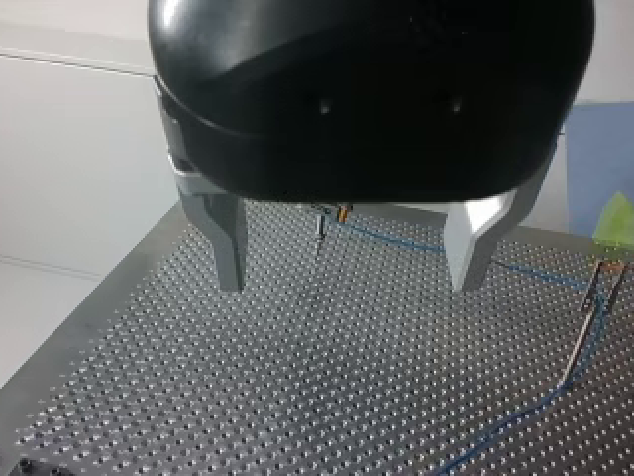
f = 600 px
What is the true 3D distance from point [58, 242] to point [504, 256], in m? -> Best guess: 1.462 m.
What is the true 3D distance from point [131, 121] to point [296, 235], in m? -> Best guess: 0.866 m.
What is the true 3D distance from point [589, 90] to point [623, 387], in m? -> Best guess: 0.996 m.
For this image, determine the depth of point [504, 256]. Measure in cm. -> Point [504, 256] sits about 95.8 cm away.
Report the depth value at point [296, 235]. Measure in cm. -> Depth: 96.0 cm.
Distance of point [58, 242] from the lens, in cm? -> Approximately 190.0 cm.
